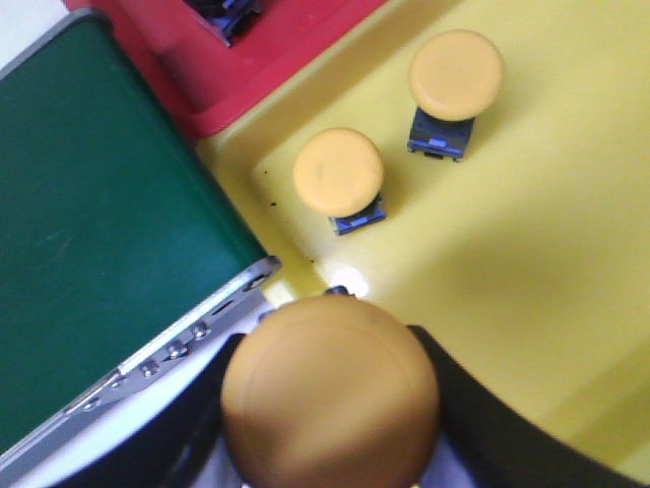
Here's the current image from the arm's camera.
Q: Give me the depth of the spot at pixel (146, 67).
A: Around 0.287 m
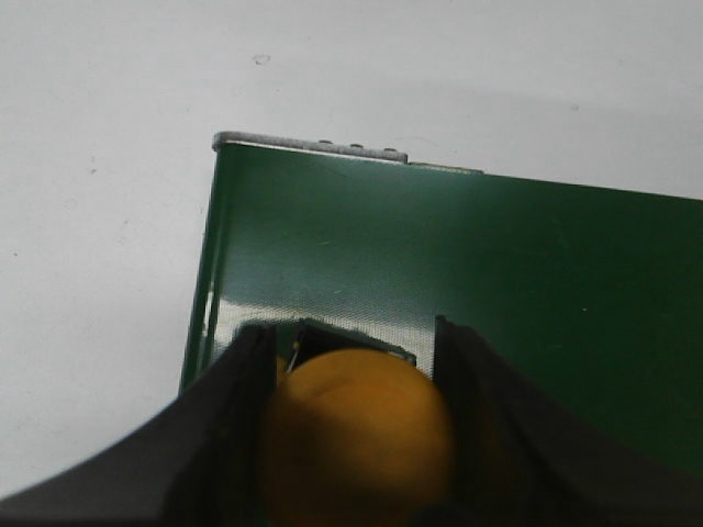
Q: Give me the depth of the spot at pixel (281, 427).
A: Around 0.107 m
